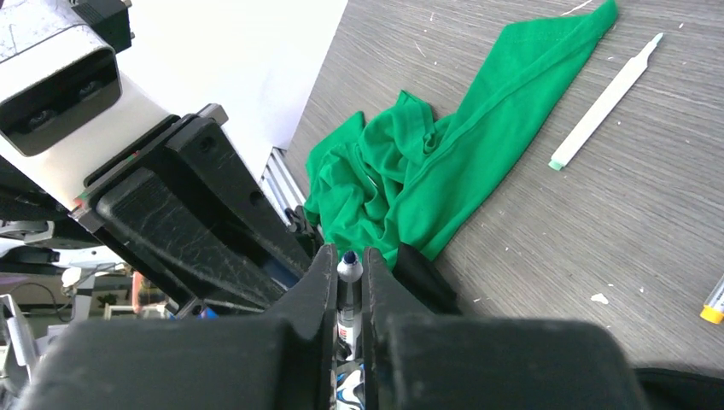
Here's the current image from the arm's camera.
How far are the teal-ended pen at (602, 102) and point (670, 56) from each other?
about 5 centimeters
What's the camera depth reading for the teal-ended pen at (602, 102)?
about 28 centimeters
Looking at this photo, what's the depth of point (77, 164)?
about 15 centimeters
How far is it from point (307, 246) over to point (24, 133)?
about 45 centimeters
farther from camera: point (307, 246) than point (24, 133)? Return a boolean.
true
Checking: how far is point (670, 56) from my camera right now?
about 25 centimeters
